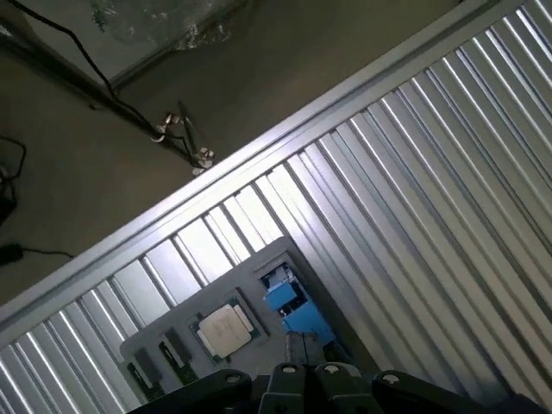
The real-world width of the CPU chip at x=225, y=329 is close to 48mm.
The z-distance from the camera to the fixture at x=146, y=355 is 331mm.
